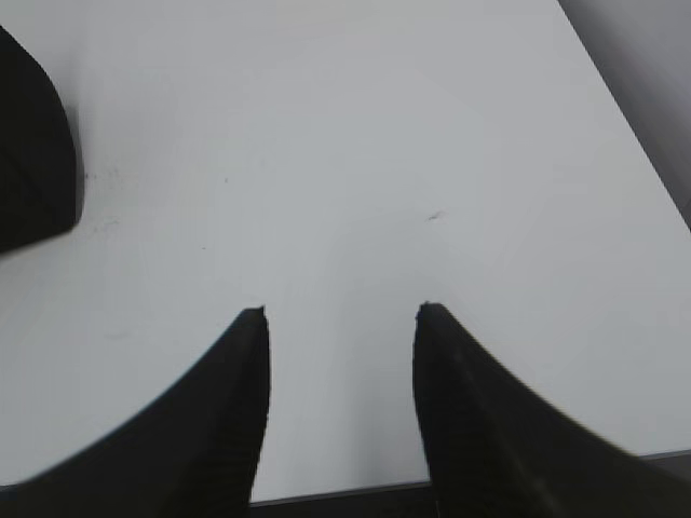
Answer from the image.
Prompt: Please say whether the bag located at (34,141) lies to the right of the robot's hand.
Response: No

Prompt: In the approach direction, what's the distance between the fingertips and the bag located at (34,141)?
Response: 10in along the approach axis.

